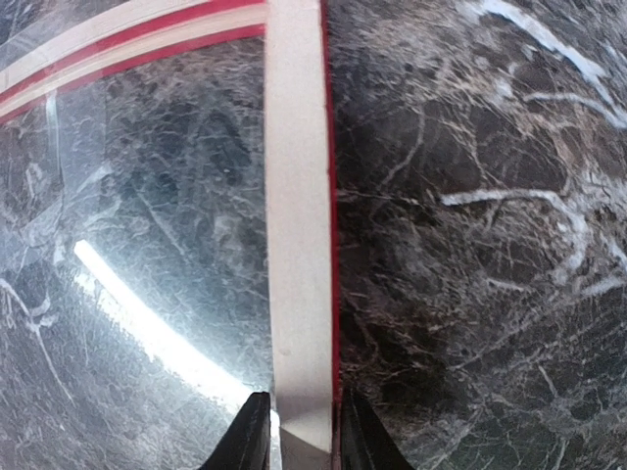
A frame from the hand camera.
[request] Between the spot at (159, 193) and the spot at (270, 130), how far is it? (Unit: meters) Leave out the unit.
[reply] 0.056
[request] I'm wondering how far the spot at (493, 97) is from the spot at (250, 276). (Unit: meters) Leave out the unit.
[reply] 0.100
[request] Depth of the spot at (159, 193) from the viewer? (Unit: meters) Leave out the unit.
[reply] 0.114
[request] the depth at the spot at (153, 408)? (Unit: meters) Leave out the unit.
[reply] 0.117
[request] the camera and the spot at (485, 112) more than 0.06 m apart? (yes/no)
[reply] Yes
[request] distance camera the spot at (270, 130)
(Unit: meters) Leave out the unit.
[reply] 0.082
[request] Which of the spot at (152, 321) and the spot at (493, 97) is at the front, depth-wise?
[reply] spot at (493, 97)
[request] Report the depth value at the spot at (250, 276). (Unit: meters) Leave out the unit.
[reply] 0.108
